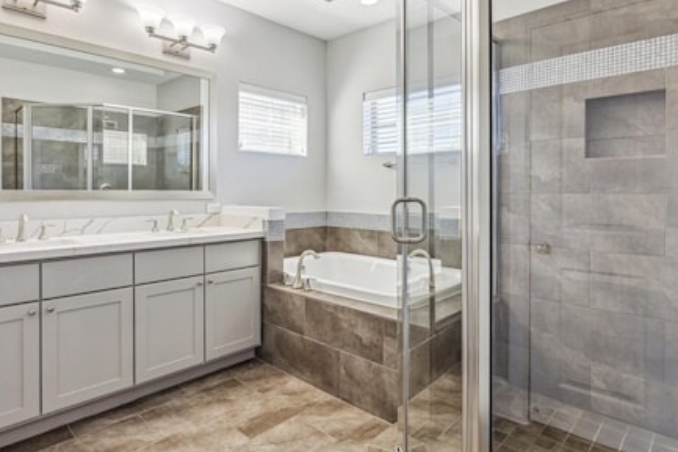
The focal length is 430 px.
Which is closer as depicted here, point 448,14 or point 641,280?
point 448,14

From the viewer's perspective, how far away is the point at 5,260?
1752mm

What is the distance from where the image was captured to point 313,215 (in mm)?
3822

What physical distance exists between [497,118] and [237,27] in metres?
2.65

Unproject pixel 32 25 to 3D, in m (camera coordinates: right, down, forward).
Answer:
(-1.69, -1.11, 2.22)

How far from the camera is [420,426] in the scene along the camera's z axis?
1.68 metres

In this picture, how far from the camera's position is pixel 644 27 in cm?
186

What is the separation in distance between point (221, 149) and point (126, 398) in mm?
1753

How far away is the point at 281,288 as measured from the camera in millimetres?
2799

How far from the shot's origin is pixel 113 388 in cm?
215

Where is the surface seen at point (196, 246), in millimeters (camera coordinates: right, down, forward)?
(-844, 114, 2495)

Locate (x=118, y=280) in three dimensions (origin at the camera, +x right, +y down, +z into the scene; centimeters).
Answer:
(-113, 28, 215)

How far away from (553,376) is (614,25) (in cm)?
159

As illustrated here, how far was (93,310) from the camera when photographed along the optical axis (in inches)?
81.2

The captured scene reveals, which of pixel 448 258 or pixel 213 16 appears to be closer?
pixel 448 258

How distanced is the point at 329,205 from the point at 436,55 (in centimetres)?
240

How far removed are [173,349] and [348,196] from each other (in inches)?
77.3

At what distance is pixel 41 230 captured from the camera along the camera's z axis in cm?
223

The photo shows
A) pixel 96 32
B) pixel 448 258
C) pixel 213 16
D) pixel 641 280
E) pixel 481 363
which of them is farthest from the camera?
pixel 213 16

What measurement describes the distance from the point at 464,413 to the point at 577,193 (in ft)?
4.34

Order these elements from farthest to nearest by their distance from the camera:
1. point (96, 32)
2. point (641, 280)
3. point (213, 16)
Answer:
point (213, 16) > point (96, 32) > point (641, 280)

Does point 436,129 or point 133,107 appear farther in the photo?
point 133,107

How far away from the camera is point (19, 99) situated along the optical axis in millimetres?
2194
